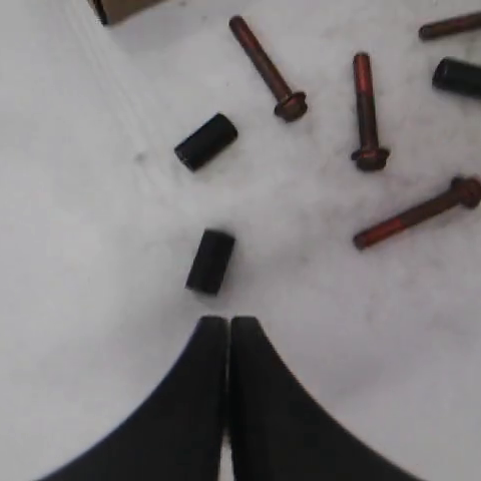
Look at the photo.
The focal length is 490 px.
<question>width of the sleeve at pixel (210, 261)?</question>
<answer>Something like 1.8 cm.</answer>
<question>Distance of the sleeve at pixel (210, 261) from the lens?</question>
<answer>27.1 cm.</answer>
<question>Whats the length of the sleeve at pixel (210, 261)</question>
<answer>3.7 cm, roughly.</answer>
